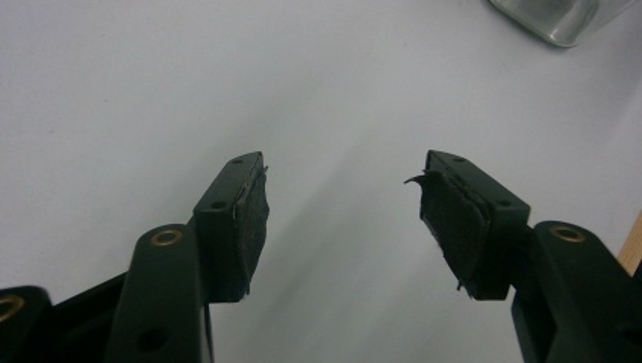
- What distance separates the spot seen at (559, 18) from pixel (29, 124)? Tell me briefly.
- approx 0.316 metres
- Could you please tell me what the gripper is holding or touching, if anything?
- Nothing, as far as can be seen
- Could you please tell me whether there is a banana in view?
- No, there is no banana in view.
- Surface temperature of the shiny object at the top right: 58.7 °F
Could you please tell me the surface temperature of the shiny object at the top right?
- The surface temperature of the shiny object is 58.7 °F.
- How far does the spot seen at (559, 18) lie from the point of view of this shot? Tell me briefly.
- Close to 0.211 metres.
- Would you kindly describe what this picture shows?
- Two black gripper fingers are spread apart over a plain whitish surface, with part of a shiny, clear or metallic object at the top right and a bit of something wood-coloured at the right edge.
